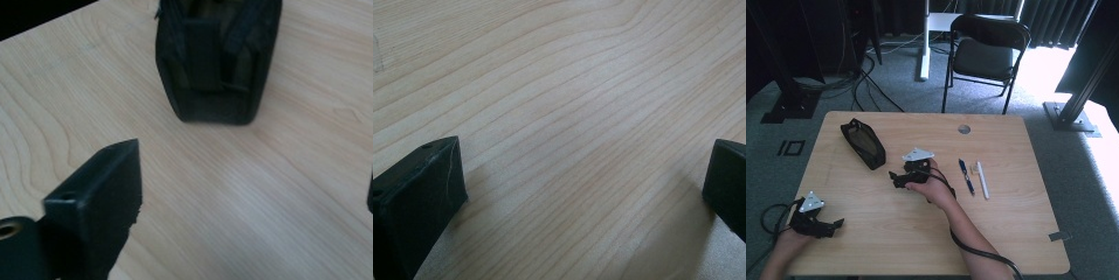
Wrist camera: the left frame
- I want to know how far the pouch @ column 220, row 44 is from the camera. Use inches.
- 6.2 in
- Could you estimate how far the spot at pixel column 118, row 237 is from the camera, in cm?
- 8.4 cm
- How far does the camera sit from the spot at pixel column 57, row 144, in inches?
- 8.9 in
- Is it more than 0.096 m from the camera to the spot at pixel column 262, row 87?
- yep
